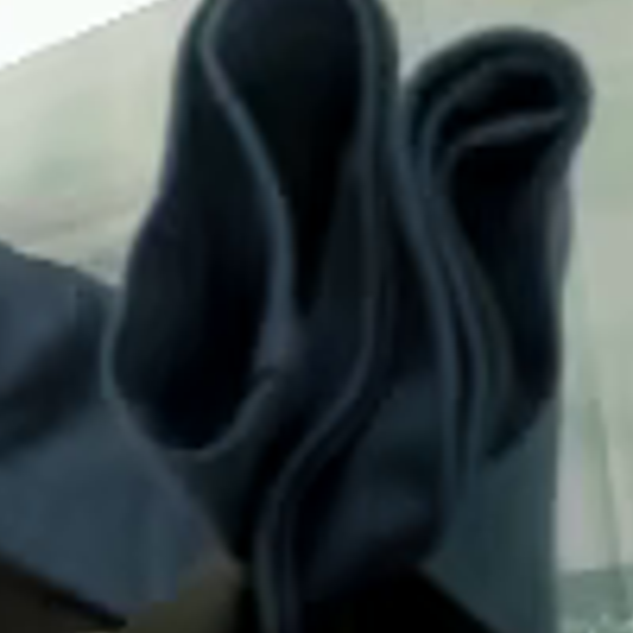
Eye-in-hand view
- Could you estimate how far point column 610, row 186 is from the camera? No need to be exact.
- ~482 millimeters
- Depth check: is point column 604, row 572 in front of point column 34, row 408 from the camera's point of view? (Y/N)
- Y
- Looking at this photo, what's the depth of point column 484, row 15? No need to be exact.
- ~520 millimeters
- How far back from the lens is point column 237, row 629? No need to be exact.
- ~154 millimeters
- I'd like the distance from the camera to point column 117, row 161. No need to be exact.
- ~603 millimeters
